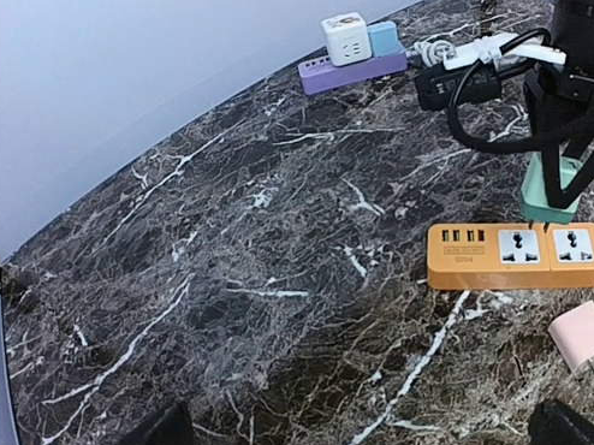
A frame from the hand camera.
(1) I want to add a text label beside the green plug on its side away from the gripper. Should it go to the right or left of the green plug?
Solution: Right
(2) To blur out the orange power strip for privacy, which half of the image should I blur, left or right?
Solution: Right
